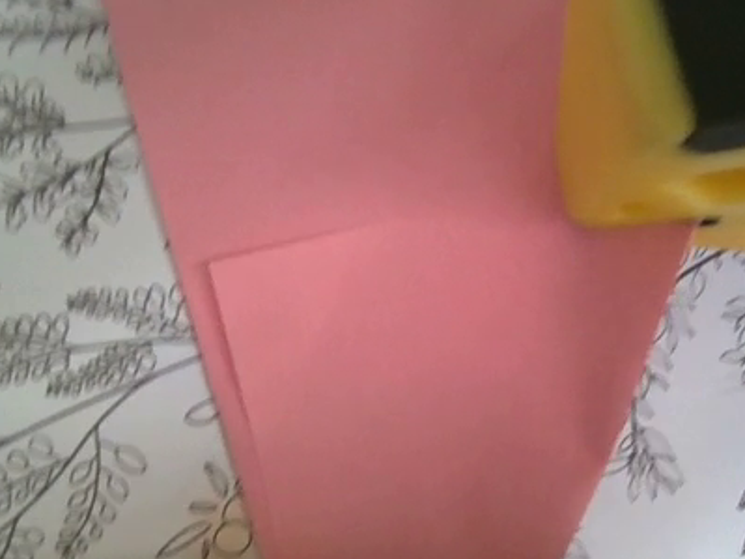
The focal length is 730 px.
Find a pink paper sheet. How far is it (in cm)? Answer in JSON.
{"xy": [337, 58], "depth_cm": 12.9}
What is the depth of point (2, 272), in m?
0.104
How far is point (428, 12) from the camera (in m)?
0.136
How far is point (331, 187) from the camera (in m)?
0.122
